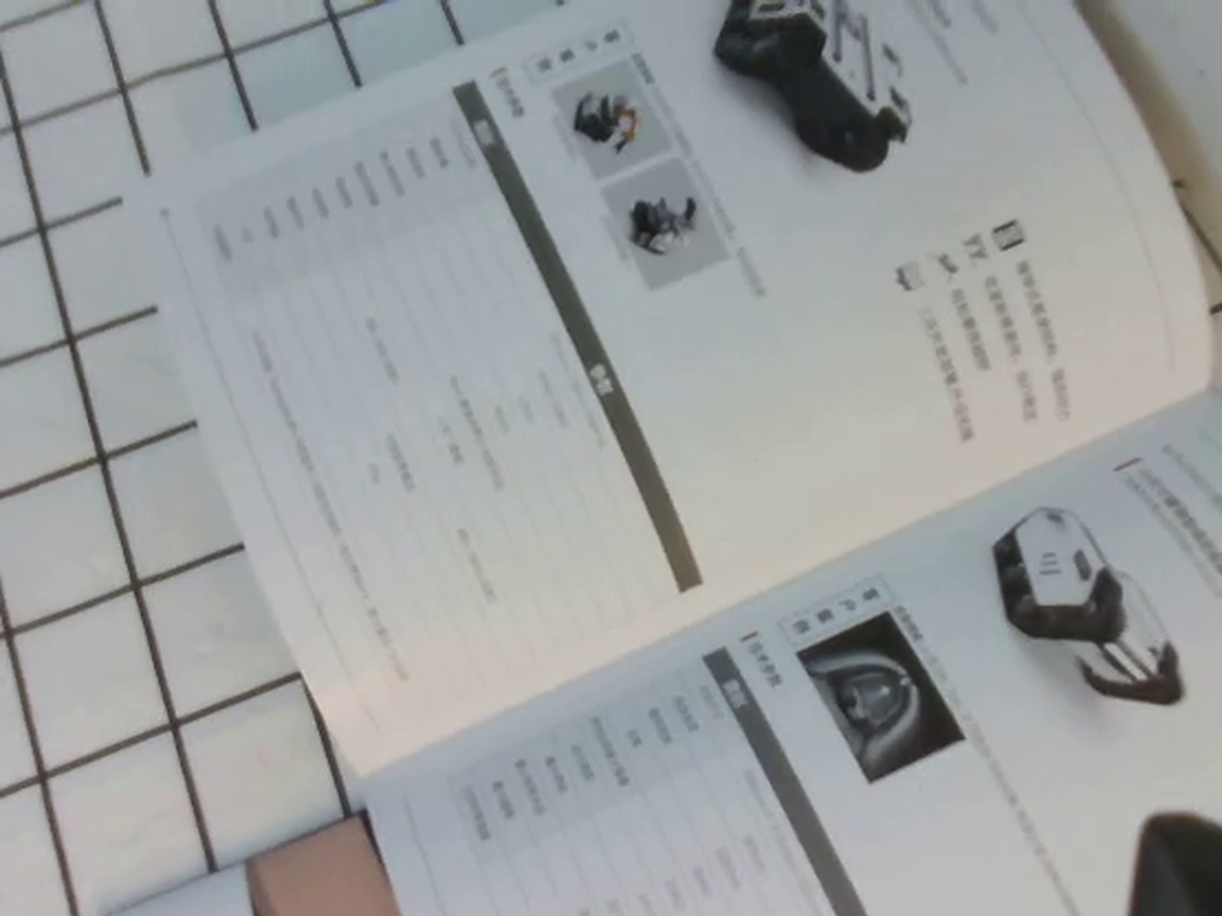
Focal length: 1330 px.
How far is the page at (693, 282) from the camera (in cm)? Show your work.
Real size ≈ 30.8 cm
Edges: (228, 490), (1121, 91)
Size in the image = sqrt((1121 - 228)^2 + (490 - 91)^2) = 978 px
Depth = focal length * real size / size in the image = 1330 * 30.8 / 978 = 41.9 cm
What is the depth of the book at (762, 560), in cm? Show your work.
Real size ≈ 29.6 cm
Edges: (335, 735), (1207, 379)
Size in the image = sqrt((1207 - 335)^2 + (735 - 379)^2) = 942 px
Depth = focal length * real size / size in the image = 1330 * 29.6 / 942 = 41.8 cm
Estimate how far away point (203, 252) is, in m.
0.431
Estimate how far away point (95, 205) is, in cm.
48.5
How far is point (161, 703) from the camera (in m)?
0.408
